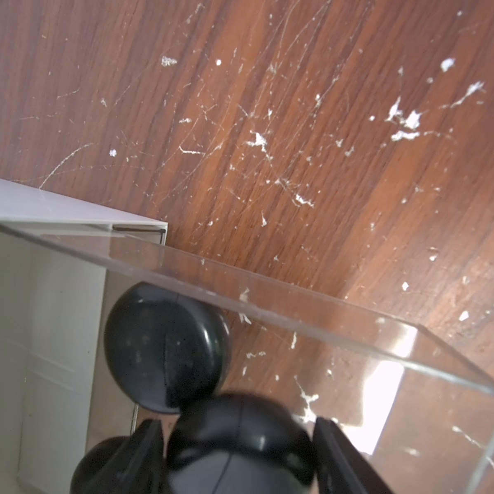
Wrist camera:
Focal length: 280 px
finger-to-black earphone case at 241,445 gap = 1.3 cm
